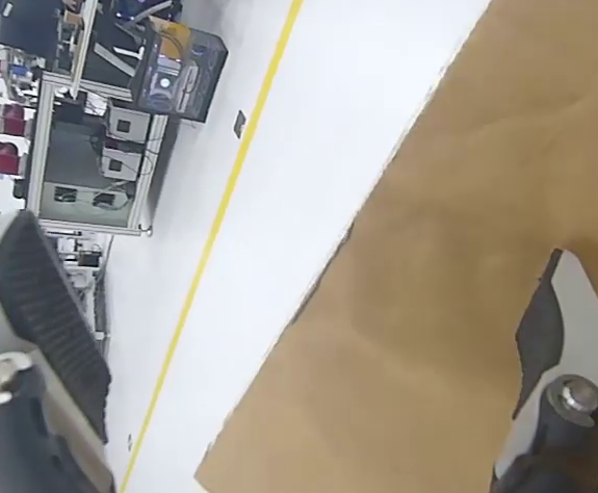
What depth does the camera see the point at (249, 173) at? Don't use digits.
Two hundred thirty-four centimetres.
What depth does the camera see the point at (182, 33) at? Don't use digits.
Two hundred sixty-eight centimetres.
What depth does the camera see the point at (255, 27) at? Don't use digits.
Two hundred forty-one centimetres.
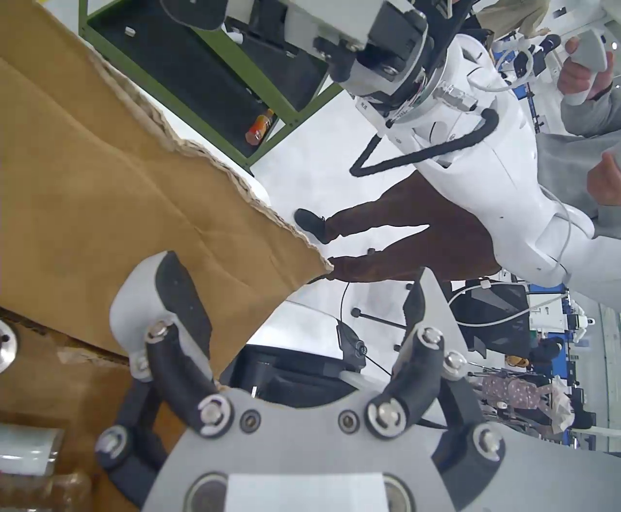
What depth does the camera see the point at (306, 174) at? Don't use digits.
One hundred thirty-six centimetres.
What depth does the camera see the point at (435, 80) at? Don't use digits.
Sixteen centimetres.
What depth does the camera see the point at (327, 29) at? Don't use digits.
Nine centimetres.
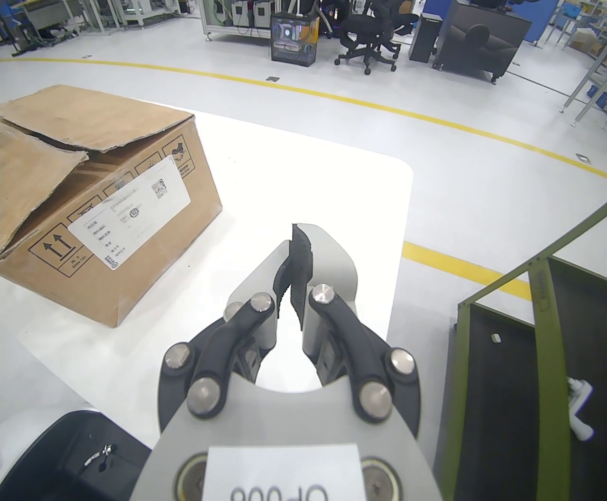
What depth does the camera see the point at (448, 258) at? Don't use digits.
One hundred ten centimetres.
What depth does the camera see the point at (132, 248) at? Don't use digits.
Twenty-seven centimetres.
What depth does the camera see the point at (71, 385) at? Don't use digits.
Twenty-five centimetres.
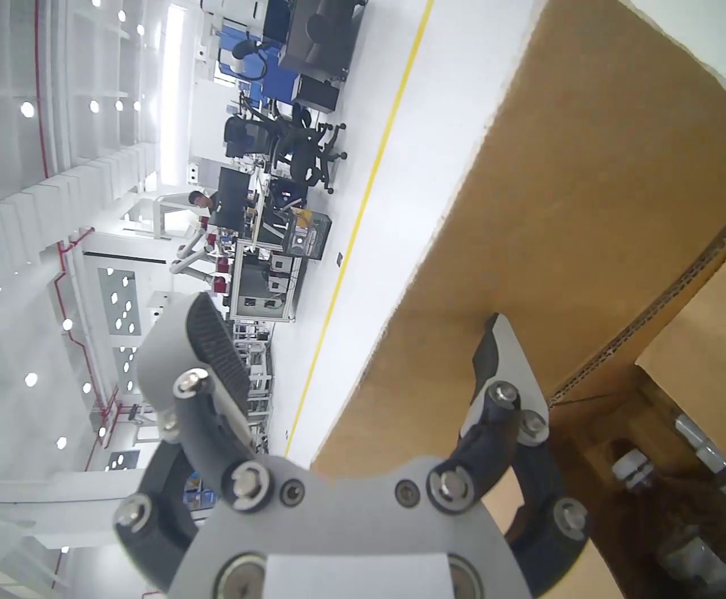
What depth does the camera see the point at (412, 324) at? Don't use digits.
Twelve centimetres.
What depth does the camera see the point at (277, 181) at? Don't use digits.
Three hundred eighty-five centimetres.
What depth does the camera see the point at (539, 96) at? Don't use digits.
Seven centimetres.
